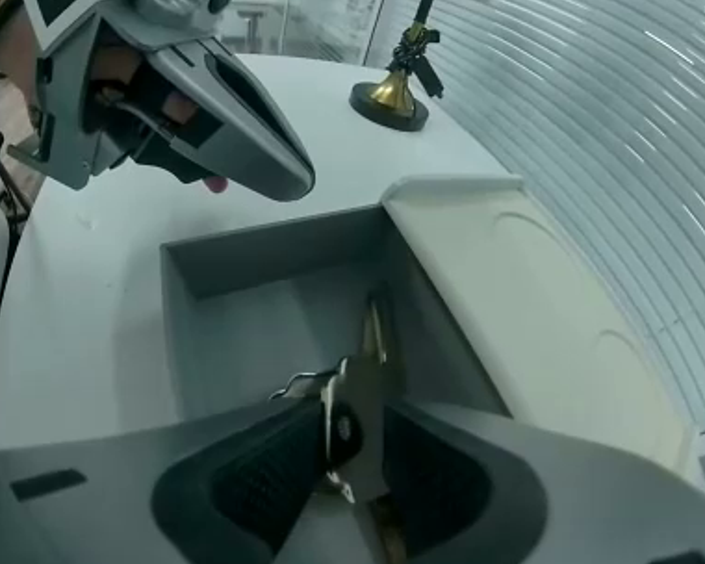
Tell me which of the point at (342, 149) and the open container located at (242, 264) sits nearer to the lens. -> the open container located at (242, 264)
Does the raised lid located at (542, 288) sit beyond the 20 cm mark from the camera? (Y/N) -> N
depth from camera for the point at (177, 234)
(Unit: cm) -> about 18.8 cm
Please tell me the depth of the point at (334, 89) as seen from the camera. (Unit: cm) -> about 41.8 cm
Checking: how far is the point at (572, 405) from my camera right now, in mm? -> about 113 mm
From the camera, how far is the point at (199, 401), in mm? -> about 124 mm
